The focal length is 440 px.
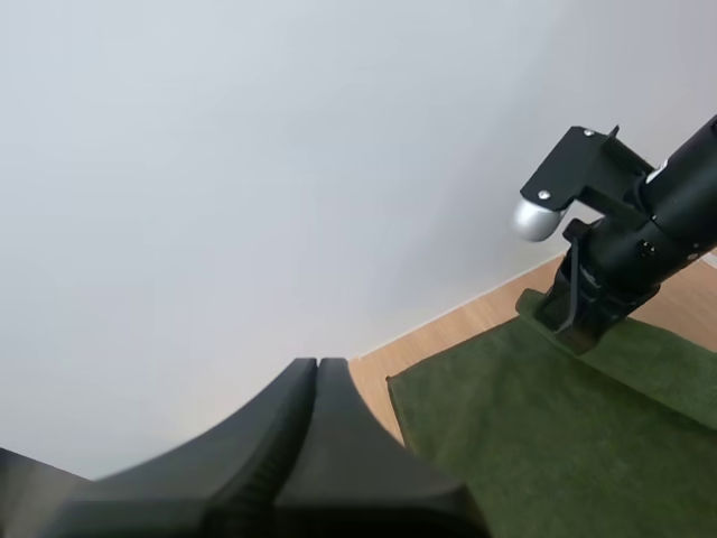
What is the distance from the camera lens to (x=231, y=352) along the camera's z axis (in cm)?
49.7

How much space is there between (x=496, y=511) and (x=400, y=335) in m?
0.228

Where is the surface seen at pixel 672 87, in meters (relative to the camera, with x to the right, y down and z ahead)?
(0.303, -0.176, 0.427)

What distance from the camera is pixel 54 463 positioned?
53.6 centimetres

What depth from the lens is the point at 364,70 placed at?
345 millimetres

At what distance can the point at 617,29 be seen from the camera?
378mm

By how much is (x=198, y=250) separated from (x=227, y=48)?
0.589 feet

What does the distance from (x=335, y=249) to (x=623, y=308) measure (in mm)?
260

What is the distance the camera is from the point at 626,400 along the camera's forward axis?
38.7 cm

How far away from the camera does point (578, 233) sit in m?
0.311

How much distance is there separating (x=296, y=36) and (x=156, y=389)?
16.18 inches

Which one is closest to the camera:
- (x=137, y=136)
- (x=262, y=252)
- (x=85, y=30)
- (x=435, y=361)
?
(x=85, y=30)

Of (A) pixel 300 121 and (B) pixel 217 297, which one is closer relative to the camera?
(A) pixel 300 121

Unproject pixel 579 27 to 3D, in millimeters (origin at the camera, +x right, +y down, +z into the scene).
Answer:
(182, -204, 368)

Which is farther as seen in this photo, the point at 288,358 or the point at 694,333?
the point at 288,358

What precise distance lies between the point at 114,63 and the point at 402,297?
351 mm

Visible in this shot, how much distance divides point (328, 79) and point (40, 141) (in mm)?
217

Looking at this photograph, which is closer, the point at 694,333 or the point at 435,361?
the point at 694,333

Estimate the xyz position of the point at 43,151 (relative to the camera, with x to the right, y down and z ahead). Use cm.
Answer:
(-23.9, -8.4, 31.9)

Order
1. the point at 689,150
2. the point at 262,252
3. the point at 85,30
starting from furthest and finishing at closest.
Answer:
the point at 262,252 → the point at 85,30 → the point at 689,150

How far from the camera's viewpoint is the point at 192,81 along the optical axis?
31.7 centimetres

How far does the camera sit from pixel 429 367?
498mm

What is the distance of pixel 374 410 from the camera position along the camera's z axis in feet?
1.615
